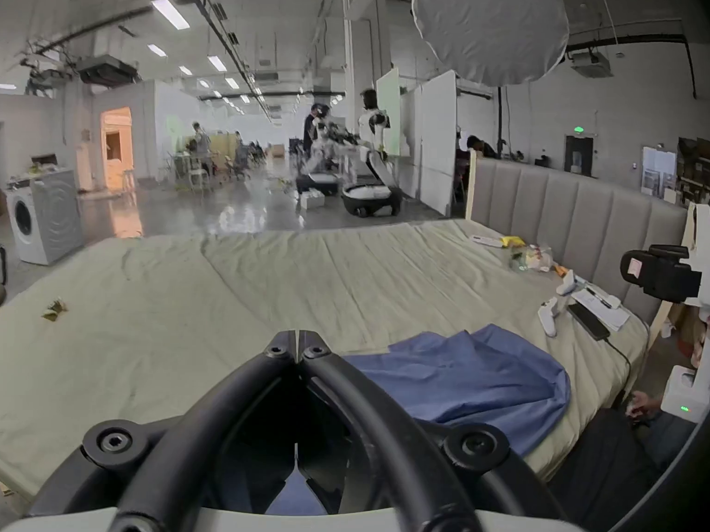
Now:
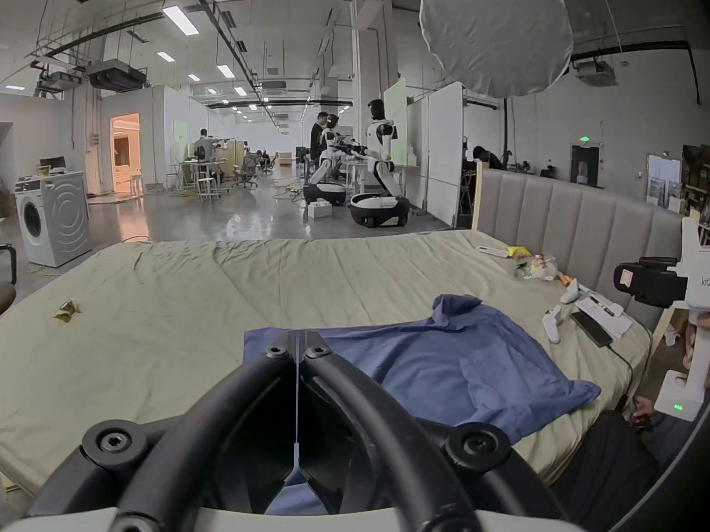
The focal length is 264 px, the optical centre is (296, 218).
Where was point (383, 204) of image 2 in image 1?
[375, 194]
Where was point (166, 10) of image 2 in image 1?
[155, 4]
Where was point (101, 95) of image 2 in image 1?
[92, 91]
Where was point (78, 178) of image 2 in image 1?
[69, 175]
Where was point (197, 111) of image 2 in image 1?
[189, 104]
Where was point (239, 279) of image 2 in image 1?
[227, 273]
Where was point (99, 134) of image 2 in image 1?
[91, 130]
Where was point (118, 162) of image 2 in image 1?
[110, 157]
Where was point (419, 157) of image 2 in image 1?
[412, 146]
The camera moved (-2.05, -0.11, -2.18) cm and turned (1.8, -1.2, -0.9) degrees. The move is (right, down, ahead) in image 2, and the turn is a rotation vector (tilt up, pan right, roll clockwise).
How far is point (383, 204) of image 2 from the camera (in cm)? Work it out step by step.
In image 1: (375, 194)
Lens distortion: small
Without the rotation = (375, 194) rotated by (-1.8, 1.2, 0.9) degrees = (381, 204)
Disparity in x = 381 - 383 = -2 px, too small to triangulate
Estimated depth: about 297.9 cm
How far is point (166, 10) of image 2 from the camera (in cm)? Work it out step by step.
In image 1: (155, 4)
Lens distortion: too large to triangulate
Estimated depth: about 302.3 cm
